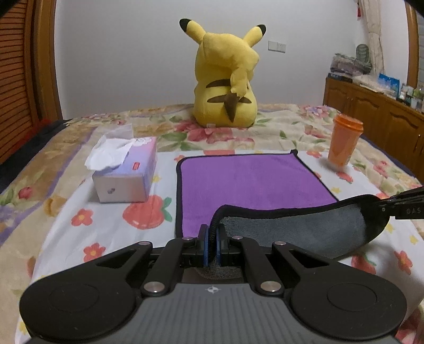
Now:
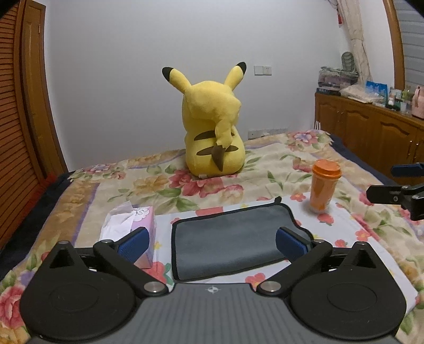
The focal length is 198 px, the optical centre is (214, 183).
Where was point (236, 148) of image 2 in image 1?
[249, 101]
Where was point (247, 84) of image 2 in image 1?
[260, 58]
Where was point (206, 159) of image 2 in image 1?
[217, 106]
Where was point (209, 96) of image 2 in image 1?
[228, 44]
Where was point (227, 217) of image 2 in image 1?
[239, 159]
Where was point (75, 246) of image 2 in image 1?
[59, 181]
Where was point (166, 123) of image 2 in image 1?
[172, 86]
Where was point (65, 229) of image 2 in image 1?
[52, 165]
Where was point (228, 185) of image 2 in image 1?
[238, 136]
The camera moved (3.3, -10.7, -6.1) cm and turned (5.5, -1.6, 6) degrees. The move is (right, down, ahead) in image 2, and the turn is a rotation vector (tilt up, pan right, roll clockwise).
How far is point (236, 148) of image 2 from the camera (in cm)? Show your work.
Match in image 1: (249, 101)
Lens distortion: too large to triangulate
Depth ≈ 73.3 cm
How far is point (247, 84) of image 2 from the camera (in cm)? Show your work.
Match in image 1: (260, 58)
Lens distortion: too large to triangulate
Depth ≈ 156.6 cm
